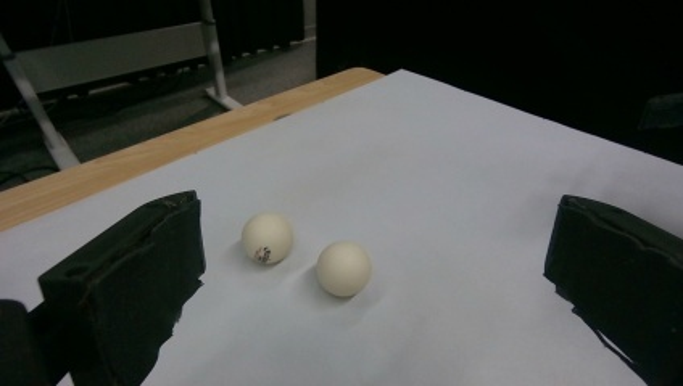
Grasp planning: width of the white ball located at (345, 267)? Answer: about 1.5 inches
